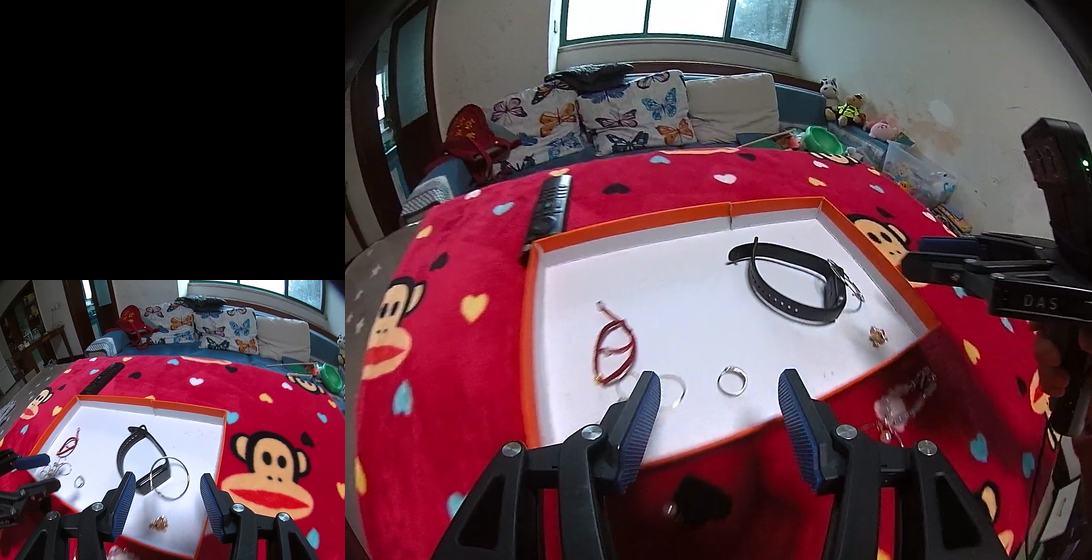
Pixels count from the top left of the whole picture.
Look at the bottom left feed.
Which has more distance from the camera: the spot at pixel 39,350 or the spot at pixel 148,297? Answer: The spot at pixel 39,350.
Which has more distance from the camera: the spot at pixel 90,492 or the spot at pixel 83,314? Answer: The spot at pixel 83,314.
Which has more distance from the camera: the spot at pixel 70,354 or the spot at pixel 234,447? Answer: The spot at pixel 70,354.
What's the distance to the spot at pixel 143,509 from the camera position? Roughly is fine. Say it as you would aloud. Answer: Sixteen centimetres.
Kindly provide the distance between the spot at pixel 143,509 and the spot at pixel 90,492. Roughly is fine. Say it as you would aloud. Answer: Eight centimetres.
